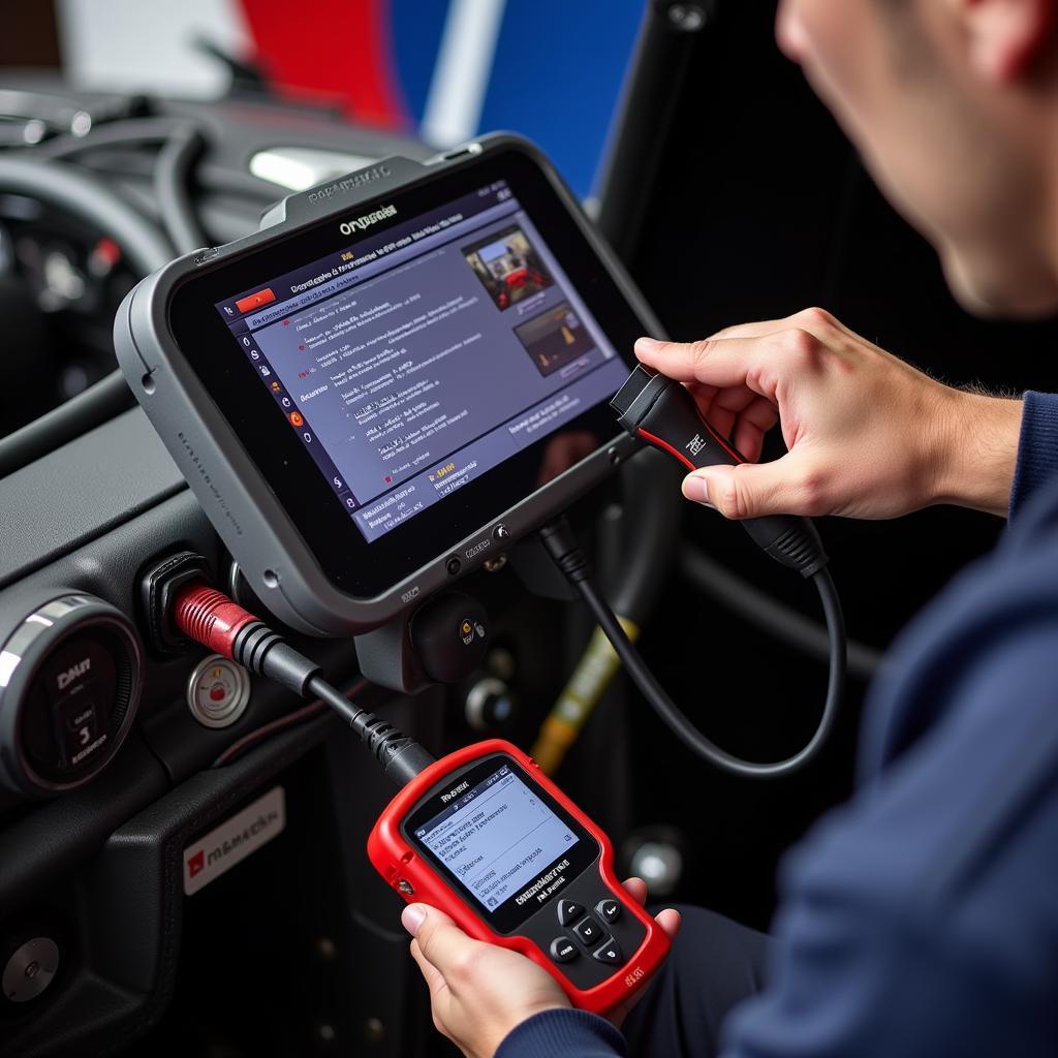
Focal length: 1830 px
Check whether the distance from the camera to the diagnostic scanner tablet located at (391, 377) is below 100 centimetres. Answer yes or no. yes
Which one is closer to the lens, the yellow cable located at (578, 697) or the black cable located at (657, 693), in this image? the black cable
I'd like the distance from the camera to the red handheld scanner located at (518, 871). 77.8 centimetres
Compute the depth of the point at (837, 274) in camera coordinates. 116.2 centimetres
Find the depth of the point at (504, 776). 80.0 centimetres
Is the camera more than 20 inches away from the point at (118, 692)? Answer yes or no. yes
